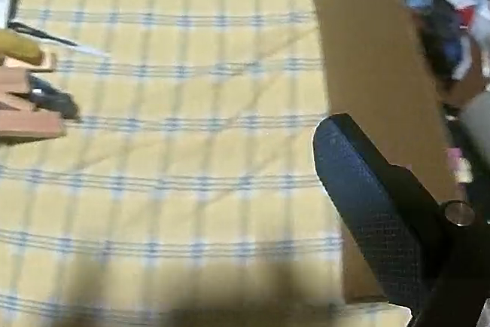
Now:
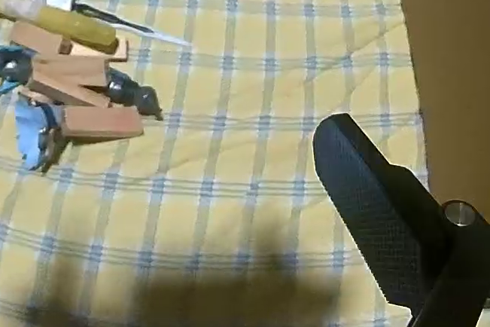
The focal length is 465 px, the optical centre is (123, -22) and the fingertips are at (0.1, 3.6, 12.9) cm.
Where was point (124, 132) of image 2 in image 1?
[46, 133]
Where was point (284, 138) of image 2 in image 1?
[192, 138]
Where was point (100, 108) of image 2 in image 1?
[25, 112]
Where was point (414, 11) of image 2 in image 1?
[325, 18]
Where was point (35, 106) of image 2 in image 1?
out of view
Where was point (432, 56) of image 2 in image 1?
[340, 60]
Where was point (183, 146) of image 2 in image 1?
[99, 145]
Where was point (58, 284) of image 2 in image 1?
out of view
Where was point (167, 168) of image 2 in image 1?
[85, 165]
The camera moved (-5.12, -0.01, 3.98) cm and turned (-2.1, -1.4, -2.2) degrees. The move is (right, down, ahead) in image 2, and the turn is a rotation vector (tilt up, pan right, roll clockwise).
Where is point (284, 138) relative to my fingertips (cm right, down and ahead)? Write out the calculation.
Same point in image 1: (192, 138)
Lens distortion: too large to triangulate
Estimated depth ≈ 26.9 cm
Right of the camera ≈ 10.1 cm
Down from the camera ≈ 10.1 cm
From the fingertips = (right, down, depth) − fingertips = (10.1, 10.1, 26.9) − (0.1, 3.6, 12.9) = (10.0, 6.5, 14.0) cm
Would the fingertips close on that exact spot? no
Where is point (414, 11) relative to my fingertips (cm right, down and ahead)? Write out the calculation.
Same point in image 1: (325, 18)
Lens distortion: too large to triangulate
Estimated depth ≈ 28.8 cm
Right of the camera ≈ 21.0 cm
Down from the camera ≈ 2.4 cm
From the fingertips = (right, down, depth) − fingertips = (21.0, 2.4, 28.8) − (0.1, 3.6, 12.9) = (20.9, -1.2, 15.9) cm
Would the fingertips close on that exact spot? no
